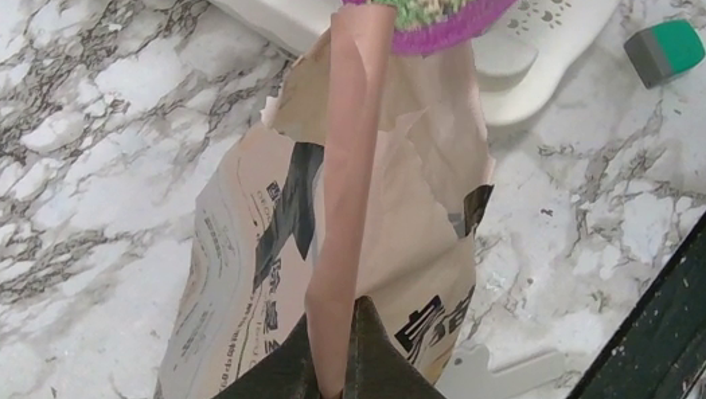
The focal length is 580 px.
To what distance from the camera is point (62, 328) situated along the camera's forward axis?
351mm

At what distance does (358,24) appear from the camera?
0.09m

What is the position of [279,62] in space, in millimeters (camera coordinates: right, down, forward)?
(-52, -96, 420)

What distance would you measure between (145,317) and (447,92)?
10.31 inches

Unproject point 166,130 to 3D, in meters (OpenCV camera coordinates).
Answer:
(-0.124, -0.045, 0.394)

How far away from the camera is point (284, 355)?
10.0 centimetres

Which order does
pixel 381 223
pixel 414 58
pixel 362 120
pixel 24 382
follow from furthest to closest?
1. pixel 24 382
2. pixel 414 58
3. pixel 381 223
4. pixel 362 120

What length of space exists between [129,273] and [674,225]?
1.283 ft

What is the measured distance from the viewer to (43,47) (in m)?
0.40

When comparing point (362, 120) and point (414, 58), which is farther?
point (414, 58)

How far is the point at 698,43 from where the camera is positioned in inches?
18.04

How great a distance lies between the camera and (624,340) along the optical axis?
40.2cm

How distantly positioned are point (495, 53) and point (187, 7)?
0.729 ft

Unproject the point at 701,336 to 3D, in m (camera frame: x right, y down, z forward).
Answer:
(0.256, 0.101, 0.412)

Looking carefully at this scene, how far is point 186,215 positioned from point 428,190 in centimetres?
25.5

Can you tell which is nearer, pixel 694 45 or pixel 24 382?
pixel 24 382

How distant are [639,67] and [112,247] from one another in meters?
0.41

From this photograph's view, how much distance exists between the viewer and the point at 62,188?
37.4 centimetres

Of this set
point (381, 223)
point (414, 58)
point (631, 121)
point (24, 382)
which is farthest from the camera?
point (631, 121)

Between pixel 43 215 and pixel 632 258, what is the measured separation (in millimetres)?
404

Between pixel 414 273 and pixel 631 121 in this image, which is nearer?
pixel 414 273

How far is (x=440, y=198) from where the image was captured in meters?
0.17

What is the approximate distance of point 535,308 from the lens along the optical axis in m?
0.40
